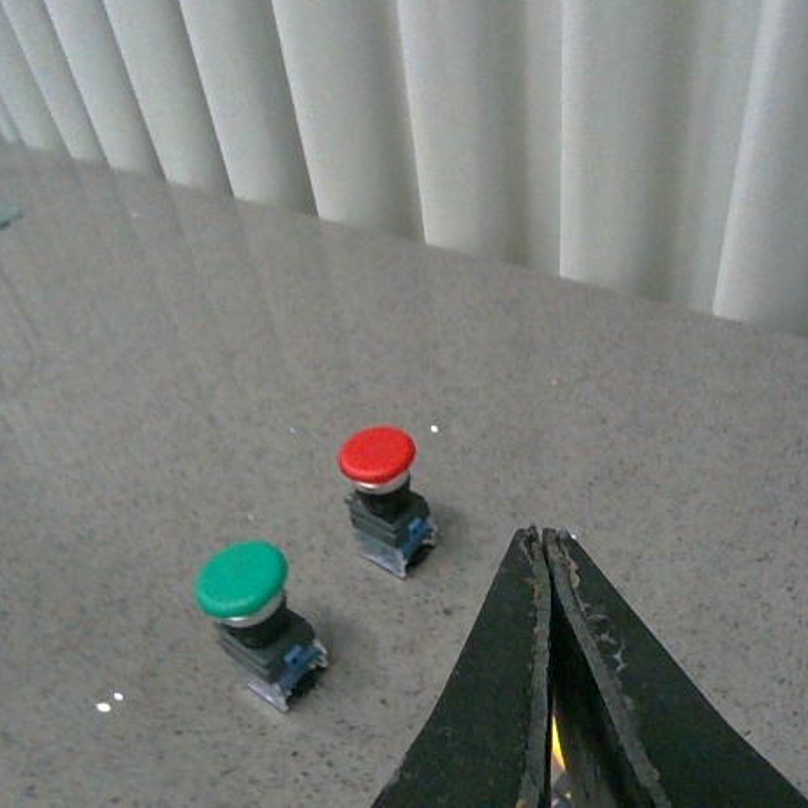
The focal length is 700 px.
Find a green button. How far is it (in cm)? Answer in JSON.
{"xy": [242, 578], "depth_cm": 29.1}
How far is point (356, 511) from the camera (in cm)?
36.9
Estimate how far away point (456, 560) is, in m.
0.39
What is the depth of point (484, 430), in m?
0.48
